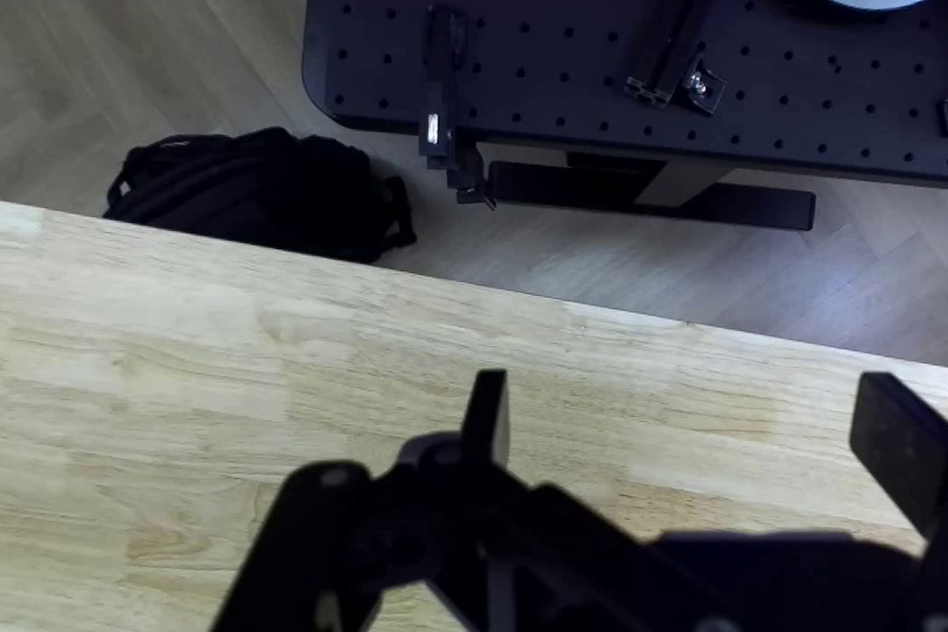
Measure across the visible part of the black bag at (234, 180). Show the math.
Physical span ≈ 48.3 cm
Edge pixels: (125, 161), (410, 211)
Apparent span = √((410 − 125)² + (211 − 161)²) = 289 px
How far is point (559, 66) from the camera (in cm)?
51.0
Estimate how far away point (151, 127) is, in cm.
128.6
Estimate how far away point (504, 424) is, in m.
0.145
